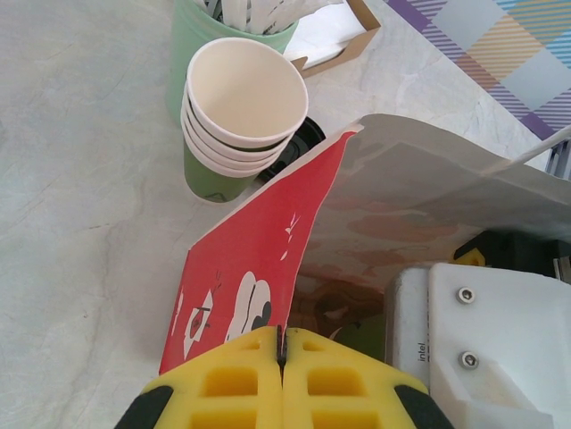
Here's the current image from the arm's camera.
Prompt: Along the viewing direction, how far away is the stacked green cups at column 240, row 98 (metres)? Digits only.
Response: 0.302

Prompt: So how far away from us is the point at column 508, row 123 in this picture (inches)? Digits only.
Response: 24.0

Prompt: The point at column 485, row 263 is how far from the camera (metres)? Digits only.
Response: 0.173

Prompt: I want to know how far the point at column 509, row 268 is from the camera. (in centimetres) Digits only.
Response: 15.8

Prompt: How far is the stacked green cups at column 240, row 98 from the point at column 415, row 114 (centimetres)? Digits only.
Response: 34.0

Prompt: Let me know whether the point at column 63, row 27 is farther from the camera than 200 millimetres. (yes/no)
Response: yes

